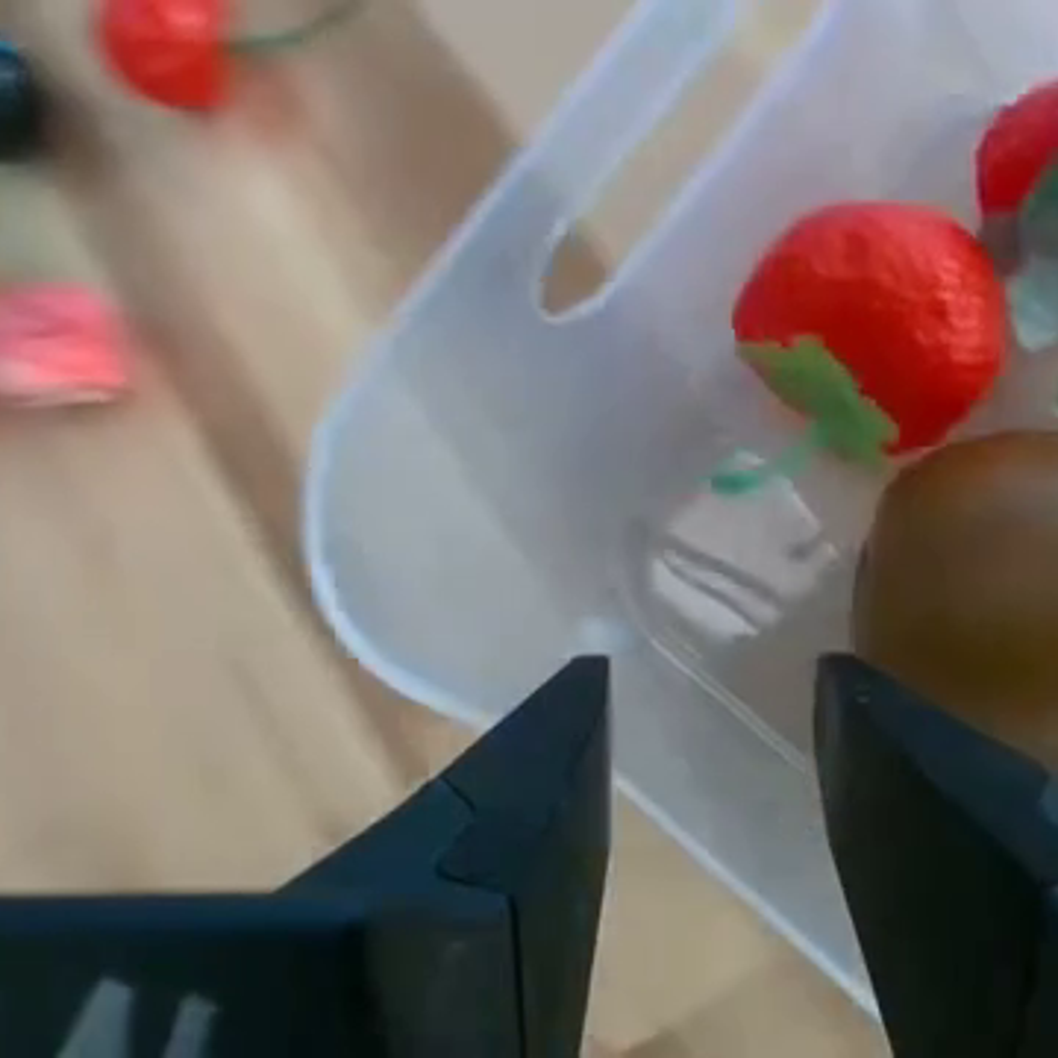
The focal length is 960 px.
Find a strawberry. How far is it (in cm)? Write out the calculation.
Position in the image: (874, 283)
Opposite edges: (775, 247), (995, 381)
Size in pixels = √((995 - 775)² + (381 - 247)²) = 258 px
Actual size ≈ 3.9 cm
Distance from the camera = focal length · actual size / size in pixels = 960 · 3.9 / 258 = 14.5 cm
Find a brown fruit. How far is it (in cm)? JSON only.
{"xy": [1006, 606], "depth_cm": 12.2}
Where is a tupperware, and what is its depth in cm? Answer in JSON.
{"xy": [521, 539], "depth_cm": 18.0}
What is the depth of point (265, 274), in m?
0.195
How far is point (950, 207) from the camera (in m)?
0.168
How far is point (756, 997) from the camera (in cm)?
16.4
